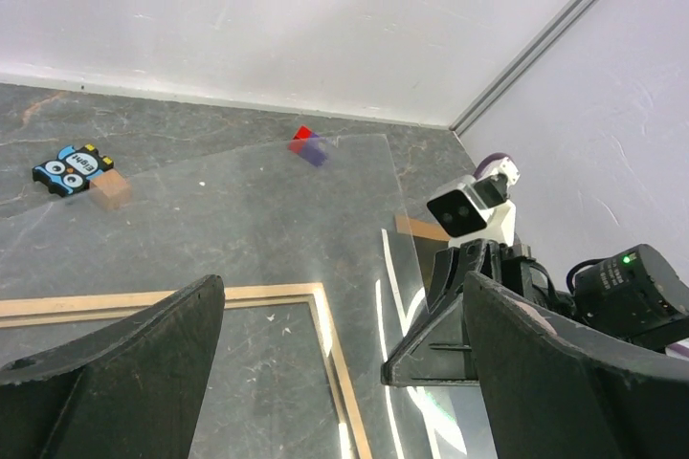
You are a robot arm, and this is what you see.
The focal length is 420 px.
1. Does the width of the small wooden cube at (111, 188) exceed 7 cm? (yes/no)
No
